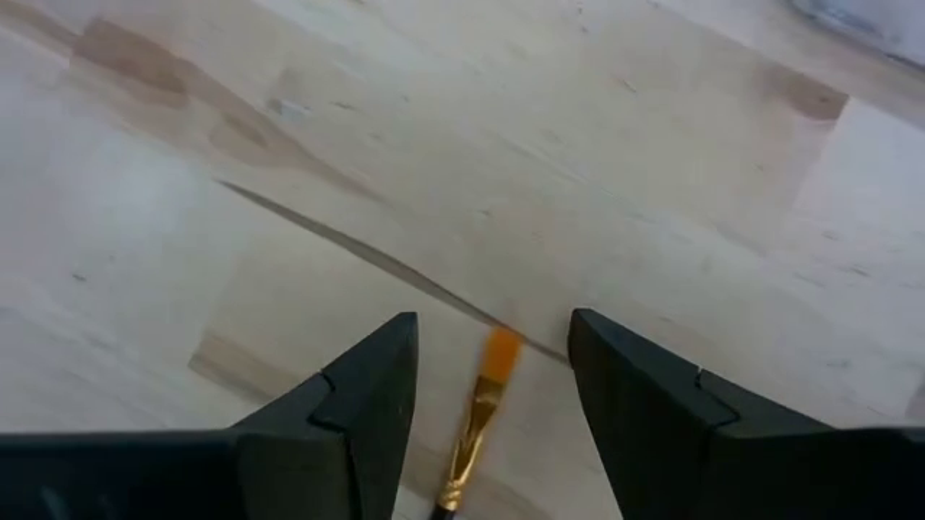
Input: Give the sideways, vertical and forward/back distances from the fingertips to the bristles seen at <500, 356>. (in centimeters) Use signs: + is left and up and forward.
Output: 0.1, -0.6, 0.1
